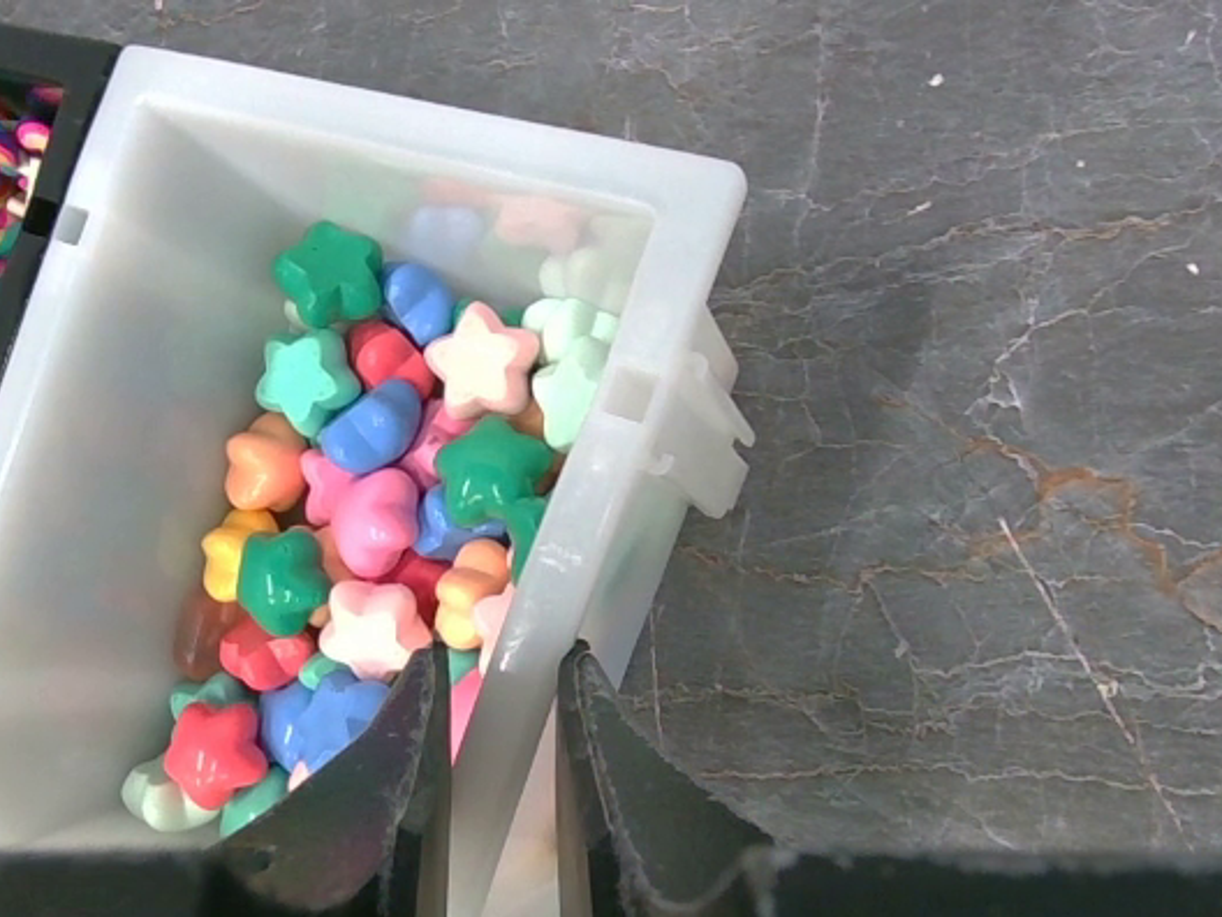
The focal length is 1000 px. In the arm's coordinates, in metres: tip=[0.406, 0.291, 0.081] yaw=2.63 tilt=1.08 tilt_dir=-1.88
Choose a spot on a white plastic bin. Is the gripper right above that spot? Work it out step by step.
White plastic bin: pixel (234, 151)
Where the gripper would land: (509, 671)
Gap right in the picture ≈ -0.057 m
Gap up in the picture ≈ 0.097 m
Picture right, in the arm's axes = (cos(yaw), sin(yaw)) = (cos(2.63), sin(2.63)) = (-0.872, 0.490)
Picture up, in the arm's axes = (-sin(yaw), cos(yaw)) = (-0.490, -0.872)
Move = gap right × picture right + gap up × picture up = -0.057 × (-0.872, 0.490) + 0.097 × (-0.490, -0.872) = (0.002, -0.113) m
New position = tip + move = (0.406, 0.291) + (0.002, -0.113) = (0.408, 0.178) m
Distance to move = √(0.002² + (-0.113)²) = 0.113 m
Lined up (within 0.02 m)? 0.113 ≥ 0.02, so no
